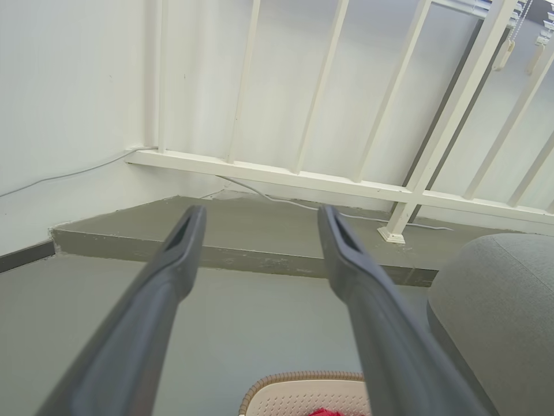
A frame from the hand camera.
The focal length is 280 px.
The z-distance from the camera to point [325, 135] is 41.0 in.
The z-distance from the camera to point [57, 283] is 23.9 in.
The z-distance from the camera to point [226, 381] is 21.1 in.
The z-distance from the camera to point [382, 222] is 42.6 in.
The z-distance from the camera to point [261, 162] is 41.4 in.
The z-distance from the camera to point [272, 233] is 33.9 in.
